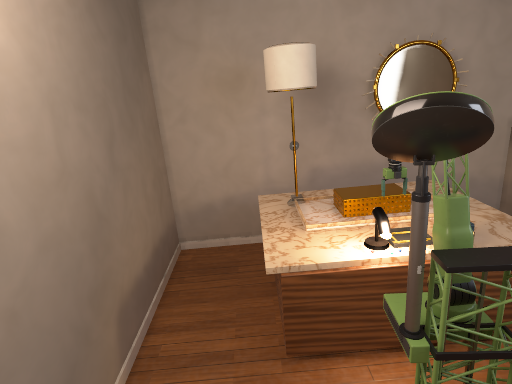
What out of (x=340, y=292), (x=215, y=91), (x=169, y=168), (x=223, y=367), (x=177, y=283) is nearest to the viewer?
(x=340, y=292)

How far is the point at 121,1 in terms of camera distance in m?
2.804

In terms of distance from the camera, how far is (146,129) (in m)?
3.164

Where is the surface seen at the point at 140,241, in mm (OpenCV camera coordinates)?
(-988, 423, 2738)

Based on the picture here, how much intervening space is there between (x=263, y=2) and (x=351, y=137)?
171.6cm

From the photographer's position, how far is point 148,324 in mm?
2695

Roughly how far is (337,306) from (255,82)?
2.457 meters

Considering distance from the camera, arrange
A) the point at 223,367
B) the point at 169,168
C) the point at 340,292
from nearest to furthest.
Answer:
the point at 340,292
the point at 223,367
the point at 169,168

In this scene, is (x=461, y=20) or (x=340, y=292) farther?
(x=461, y=20)

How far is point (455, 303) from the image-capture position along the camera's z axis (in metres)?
1.240

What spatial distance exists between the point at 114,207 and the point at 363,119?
2775mm

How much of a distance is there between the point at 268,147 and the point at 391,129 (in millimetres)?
2816

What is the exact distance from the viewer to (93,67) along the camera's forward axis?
2.175 metres

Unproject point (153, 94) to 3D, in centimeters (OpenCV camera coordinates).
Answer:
(-112.2, -106.7, 350.5)

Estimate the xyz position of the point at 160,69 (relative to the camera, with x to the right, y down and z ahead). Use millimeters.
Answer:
(-1024, -1313, 3432)

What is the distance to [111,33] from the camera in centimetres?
252.6

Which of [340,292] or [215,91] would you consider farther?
[215,91]

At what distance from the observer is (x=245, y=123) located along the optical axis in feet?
11.886

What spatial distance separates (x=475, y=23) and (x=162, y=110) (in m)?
3.471

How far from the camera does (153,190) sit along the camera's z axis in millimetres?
3209

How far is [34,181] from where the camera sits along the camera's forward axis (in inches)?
58.73

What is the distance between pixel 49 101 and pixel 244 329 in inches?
81.24

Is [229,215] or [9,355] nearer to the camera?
[9,355]
